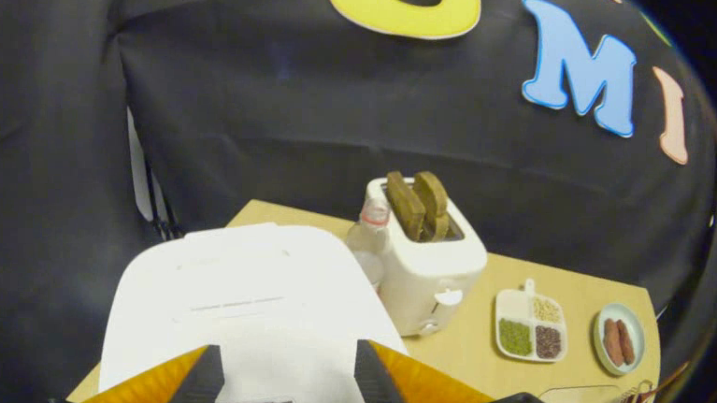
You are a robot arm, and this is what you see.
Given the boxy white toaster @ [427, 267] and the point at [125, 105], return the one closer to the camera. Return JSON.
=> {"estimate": "boxy white toaster @ [427, 267]"}
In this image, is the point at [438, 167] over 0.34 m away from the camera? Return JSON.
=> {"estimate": true}
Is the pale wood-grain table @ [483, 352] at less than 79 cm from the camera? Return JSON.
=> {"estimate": true}
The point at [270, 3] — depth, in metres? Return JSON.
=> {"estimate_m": 0.327}
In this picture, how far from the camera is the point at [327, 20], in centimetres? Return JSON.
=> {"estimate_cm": 34.3}
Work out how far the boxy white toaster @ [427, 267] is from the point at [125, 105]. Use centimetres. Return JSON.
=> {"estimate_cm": 58.6}
